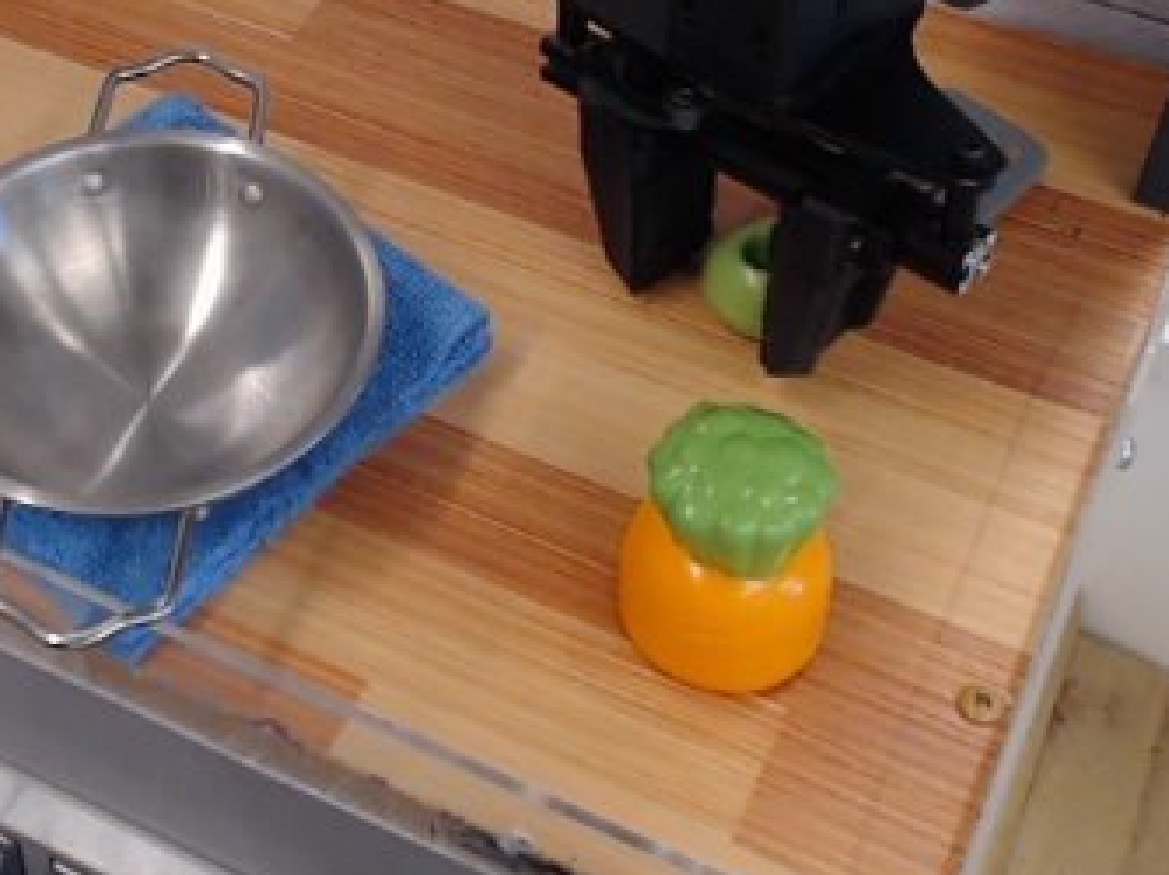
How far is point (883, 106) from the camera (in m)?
0.390
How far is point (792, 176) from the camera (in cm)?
41.0
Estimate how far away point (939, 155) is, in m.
0.379
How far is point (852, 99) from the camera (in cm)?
39.3
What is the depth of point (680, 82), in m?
0.429
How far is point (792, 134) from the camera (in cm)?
41.4
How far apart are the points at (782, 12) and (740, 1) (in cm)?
0.9
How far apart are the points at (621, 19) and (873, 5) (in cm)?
4.9
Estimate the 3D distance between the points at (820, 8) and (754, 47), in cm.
1.4
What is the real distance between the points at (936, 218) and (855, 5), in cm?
4.2
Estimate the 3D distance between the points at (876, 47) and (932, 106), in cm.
1.9
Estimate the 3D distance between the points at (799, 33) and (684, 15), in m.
0.025
